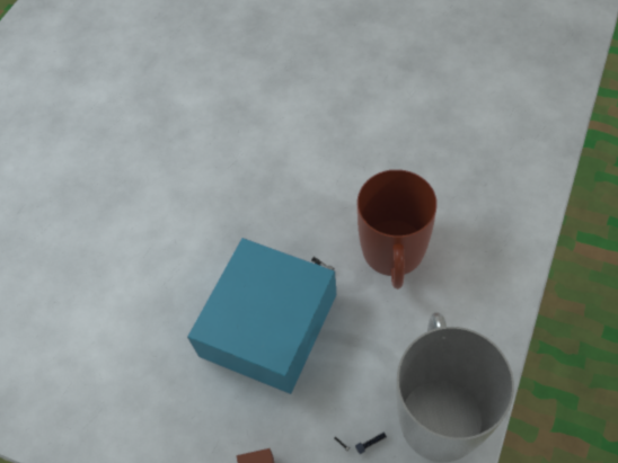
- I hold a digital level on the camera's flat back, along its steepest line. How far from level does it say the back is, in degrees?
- 30 deg
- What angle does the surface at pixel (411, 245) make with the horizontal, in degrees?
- 89 deg
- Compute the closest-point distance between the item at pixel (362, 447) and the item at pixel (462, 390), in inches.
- 0.6 inches
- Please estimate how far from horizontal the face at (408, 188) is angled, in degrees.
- 89 deg
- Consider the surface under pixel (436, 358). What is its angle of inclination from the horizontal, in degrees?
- 86 deg
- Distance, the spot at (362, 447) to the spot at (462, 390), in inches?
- 4.2 inches
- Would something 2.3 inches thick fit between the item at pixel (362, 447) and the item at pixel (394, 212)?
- yes
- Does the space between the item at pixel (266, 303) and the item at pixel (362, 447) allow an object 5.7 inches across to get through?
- no
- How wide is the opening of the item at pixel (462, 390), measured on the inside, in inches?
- 3.4 inches
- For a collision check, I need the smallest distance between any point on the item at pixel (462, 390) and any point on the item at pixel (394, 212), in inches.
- 1.9 inches
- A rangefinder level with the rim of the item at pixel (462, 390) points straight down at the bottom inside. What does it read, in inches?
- 4.3 inches
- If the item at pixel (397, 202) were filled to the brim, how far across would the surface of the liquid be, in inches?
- 2.8 inches
